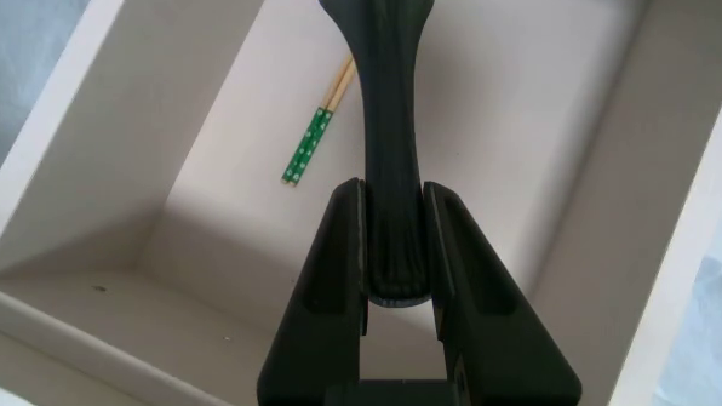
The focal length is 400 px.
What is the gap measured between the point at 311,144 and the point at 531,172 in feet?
0.672

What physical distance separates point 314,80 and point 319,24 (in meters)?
0.054

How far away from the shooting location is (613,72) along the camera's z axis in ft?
1.172

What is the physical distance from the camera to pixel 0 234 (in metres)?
0.218

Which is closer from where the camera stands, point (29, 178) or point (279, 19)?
point (29, 178)

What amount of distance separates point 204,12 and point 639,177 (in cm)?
33.6

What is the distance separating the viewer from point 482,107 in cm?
37.3

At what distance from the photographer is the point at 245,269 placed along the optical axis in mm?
355

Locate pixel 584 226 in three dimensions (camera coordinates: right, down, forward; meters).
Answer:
(0.176, 0.018, 0.311)

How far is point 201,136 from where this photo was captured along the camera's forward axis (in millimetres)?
367

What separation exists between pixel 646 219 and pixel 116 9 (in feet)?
1.113

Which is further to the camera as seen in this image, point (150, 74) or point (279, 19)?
point (279, 19)

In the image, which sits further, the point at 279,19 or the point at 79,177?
the point at 279,19

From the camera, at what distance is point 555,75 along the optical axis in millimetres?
367

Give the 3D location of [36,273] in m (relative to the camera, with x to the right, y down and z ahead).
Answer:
(-0.206, 0.045, 0.252)

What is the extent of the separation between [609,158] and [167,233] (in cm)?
38.3

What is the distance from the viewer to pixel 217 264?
0.356 m

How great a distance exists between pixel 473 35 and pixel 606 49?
4.80 inches

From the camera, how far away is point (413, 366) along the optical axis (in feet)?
1.120

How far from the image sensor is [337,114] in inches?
14.29

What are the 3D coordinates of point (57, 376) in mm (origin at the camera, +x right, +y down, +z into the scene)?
(-152, 87, 199)
